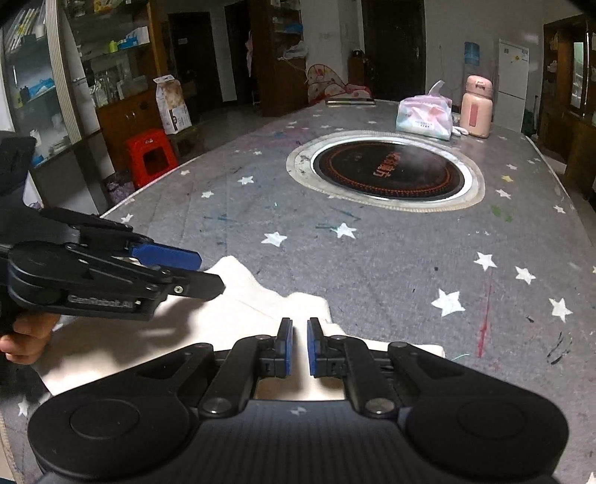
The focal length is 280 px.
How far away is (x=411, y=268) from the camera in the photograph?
0.223 meters

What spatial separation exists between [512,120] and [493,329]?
4377mm

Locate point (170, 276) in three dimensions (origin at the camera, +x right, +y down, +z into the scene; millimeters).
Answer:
(-77, 11, 154)

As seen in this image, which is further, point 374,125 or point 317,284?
point 374,125

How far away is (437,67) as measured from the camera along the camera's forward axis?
3.217 meters

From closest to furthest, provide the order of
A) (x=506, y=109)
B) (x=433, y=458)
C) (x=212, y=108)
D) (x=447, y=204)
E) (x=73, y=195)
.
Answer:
1. (x=433, y=458)
2. (x=447, y=204)
3. (x=73, y=195)
4. (x=506, y=109)
5. (x=212, y=108)

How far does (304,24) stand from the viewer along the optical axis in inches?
118.82

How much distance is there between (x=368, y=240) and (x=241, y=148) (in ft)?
1.158

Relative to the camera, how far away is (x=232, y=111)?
3.970 metres

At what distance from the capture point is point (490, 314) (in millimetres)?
176

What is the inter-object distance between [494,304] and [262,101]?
4.016 metres

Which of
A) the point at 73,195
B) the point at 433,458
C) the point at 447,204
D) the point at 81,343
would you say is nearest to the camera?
the point at 433,458

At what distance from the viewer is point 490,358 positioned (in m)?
0.149

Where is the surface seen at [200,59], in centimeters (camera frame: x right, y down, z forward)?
(-165.5, -338.1, 362.9)

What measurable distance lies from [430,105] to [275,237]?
1.526ft

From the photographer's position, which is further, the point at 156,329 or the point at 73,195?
the point at 73,195

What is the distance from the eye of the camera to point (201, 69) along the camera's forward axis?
12.206 feet

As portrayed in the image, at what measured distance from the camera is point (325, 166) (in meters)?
0.399

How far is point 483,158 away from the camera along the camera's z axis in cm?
41.6

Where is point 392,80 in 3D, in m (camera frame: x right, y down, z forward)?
(1.545, -2.894, 3.664)

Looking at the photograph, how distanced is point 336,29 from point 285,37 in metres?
0.755

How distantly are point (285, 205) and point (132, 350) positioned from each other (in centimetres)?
22.3

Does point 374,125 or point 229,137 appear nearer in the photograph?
point 374,125
